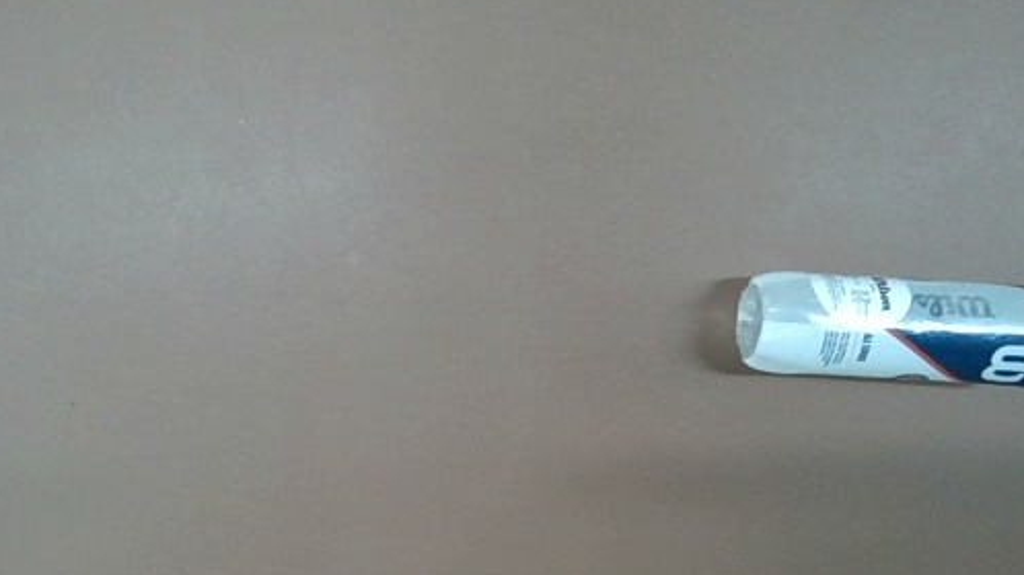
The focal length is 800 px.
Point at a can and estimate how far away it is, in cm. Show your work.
Position in the image: (802, 323)
Opposite edges: (901, 378), (907, 279)
Span in pixels = √((907 − 901)² + (378 − 279)²) = 99 px
Actual span ≈ 7.1 cm
Depth = focal length × actual span / span in pixels = 800 × 7.1 / 99 = 57.4 cm
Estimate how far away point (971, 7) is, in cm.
58.9
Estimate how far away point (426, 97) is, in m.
0.615
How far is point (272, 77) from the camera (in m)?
0.617
